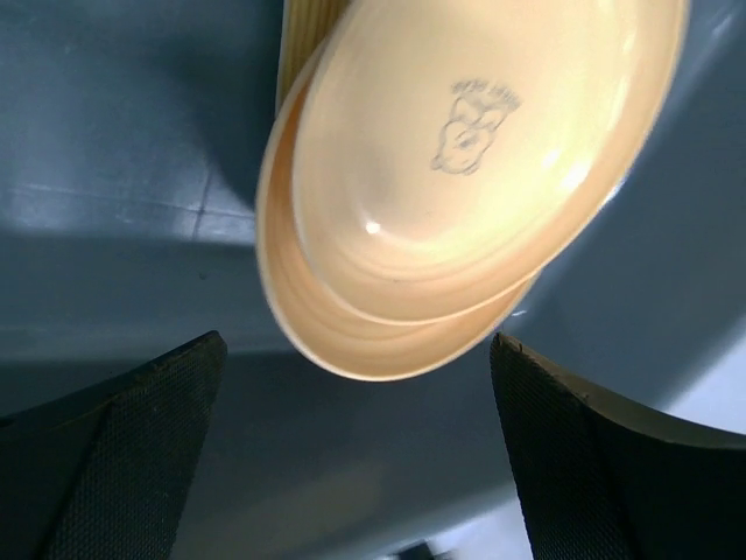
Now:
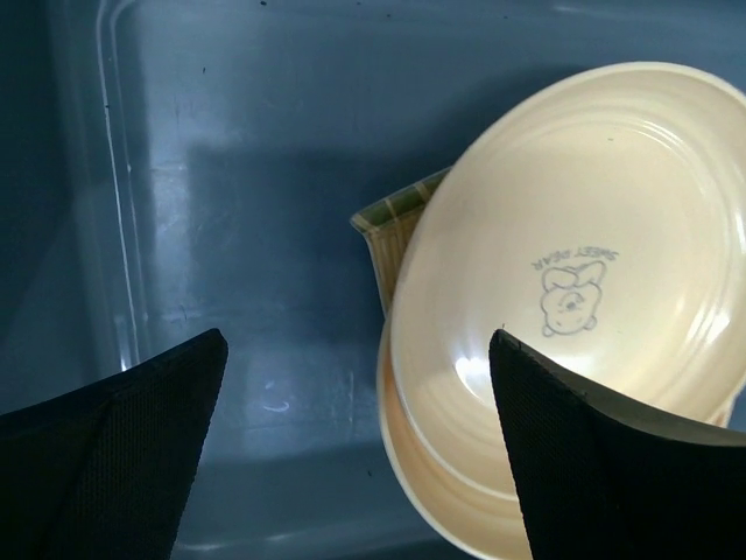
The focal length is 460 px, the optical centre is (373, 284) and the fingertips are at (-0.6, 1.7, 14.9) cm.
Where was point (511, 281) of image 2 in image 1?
[425, 95]
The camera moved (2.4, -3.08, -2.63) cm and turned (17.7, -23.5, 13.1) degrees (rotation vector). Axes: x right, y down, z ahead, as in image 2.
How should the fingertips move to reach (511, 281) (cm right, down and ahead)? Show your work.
Match in image 1: (425, 95)
Lens distortion: small
With the camera's turn undone = (425, 95) rotated by (-17.7, 23.5, -13.1) degrees = (591, 206)
Shift in x = 591 - 511 = 80 px
Pixels from centre = 591 - 373 = 218 px
Depth = (focal length * move right - pixels from centre * move ahead) / shift = (460 * 2.4 - 218 * (-2.63)) / 80 = (1104 - (-573.34)) / 80 = 1677.34 / 80 = 21.0 cm
Right of the camera = (x - centre x) * depth / focal length = (511 - 373) * 21.0 / 460 = 6.3 cm
Down from the camera = (y - centre y) * depth / focal length = (281 - 284) * 21.0 / 460 = -0.1 cm
Offset = (right, down, depth) - fingertips = (6.3, -0.1, 21.0) - (-0.6, 1.7, 14.9) = (6.9, -1.8, 6.1) cm
If I closed now, would that point be between the fingertips? no
